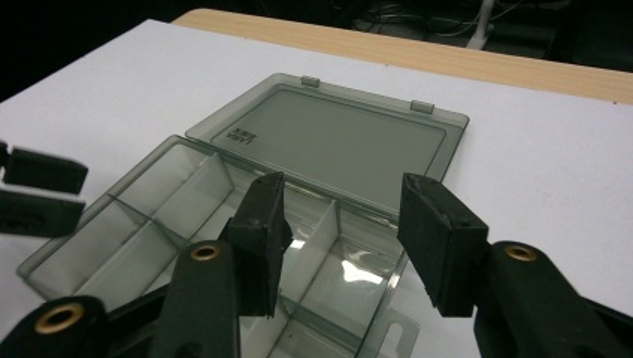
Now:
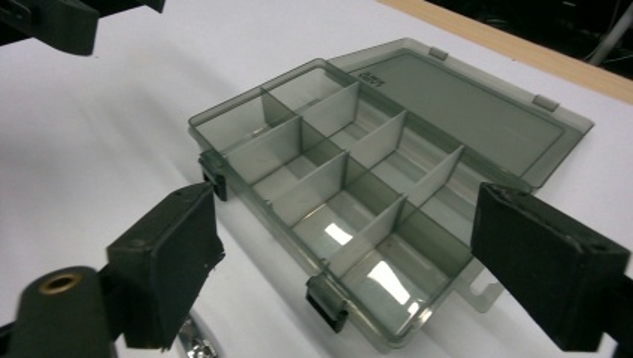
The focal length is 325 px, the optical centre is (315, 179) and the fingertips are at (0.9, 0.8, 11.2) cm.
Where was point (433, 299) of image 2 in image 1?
out of view
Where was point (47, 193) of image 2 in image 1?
out of view
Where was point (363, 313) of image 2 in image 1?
out of view
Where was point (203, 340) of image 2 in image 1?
out of view
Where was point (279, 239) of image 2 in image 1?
out of view
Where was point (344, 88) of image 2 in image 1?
[203, 165]
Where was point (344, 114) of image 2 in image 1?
[216, 187]
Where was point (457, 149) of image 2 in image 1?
[330, 206]
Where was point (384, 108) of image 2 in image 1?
[257, 169]
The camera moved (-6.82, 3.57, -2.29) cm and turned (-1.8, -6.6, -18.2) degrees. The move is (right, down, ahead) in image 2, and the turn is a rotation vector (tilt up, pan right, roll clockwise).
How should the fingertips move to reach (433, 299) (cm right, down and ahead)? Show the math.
Same point in image 1: out of view, so can't triangulate
Estimated depth ≈ 15.3 cm
Right of the camera = (x - centre x) × depth / focal length = (433 - 315) × 15.3 / 325 = 5.6 cm
Down from the camera = (y - centre y) × depth / focal length = (299 - 179) × 15.3 / 325 = 5.6 cm
Offset = (right, down, depth) - fingertips = (5.6, 5.6, 15.3) - (0.9, 0.8, 11.2) = (4.7, 4.8, 4.1) cm
Between the fingers? no
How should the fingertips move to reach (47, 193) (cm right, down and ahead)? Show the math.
Same point in image 1: out of view, so can't triangulate
Estimated depth ≈ 24.1 cm
Right of the camera ≈ -20.1 cm
Down from the camera ≈ 1.0 cm
Offset = (right, down, depth) - fingertips = (-20.1, 1.0, 24.1) - (0.9, 0.8, 11.2) = (-21.0, 0.2, 12.9) cm
Between the fingers? no
